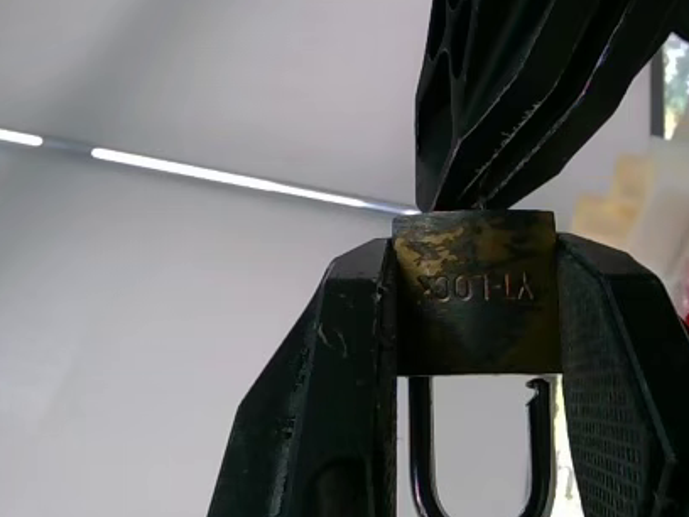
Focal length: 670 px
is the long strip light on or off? it's on
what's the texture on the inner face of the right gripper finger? a grid of small bumps
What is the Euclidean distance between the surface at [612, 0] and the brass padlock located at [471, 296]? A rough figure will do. About 4 cm.
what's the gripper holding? a worn brass padlock
